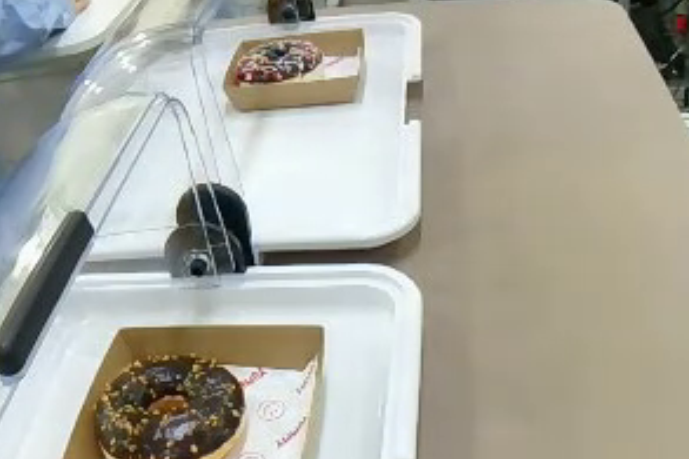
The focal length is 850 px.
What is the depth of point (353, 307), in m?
0.585
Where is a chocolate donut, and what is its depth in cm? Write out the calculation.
Position in the image: (172, 415)
Edges: (97, 418), (243, 418)
Size in the image = 243 − 97 = 146 px
Real size ≈ 8.9 cm
Depth = focal length × real size / size in the image = 850 × 8.9 / 146 = 51.8 cm
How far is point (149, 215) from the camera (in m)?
0.730
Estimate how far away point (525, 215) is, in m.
0.657
